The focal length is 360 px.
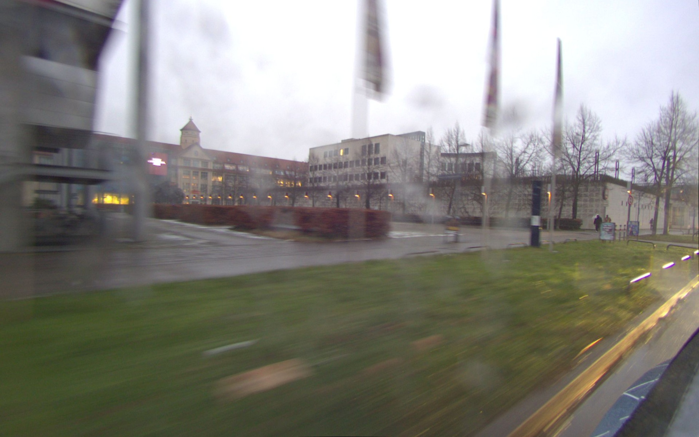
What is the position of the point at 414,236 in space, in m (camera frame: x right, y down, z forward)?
(3.49, 1.08, 18.19)

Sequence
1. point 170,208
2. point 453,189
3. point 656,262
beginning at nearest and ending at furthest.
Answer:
point 656,262, point 170,208, point 453,189

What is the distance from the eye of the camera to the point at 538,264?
31.5ft

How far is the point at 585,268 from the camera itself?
9.47 metres

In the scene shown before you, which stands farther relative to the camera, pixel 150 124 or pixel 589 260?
pixel 150 124

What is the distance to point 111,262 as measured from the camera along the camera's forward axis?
27.7 feet

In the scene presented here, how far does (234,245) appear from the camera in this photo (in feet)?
39.3

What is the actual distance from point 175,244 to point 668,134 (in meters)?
34.8

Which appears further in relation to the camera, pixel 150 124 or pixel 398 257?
pixel 150 124

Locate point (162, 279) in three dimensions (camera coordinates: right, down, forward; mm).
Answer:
(-3384, 1165, 6694)

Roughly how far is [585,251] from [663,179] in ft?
70.8

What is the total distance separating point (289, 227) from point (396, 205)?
52216 mm

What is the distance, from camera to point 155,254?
31.8ft

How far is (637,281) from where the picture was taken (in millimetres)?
7470

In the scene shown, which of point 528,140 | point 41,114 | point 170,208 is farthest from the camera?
point 528,140

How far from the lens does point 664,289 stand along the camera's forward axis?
22.3 ft

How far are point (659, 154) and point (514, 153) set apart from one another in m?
13.4

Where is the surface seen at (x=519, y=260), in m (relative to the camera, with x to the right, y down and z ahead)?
(5.01, 1.27, 10.37)

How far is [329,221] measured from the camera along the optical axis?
1535 cm

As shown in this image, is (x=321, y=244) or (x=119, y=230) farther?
(x=119, y=230)

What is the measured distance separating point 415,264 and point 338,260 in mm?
2069

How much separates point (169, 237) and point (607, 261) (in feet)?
49.0

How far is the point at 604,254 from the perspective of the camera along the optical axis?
41.2ft
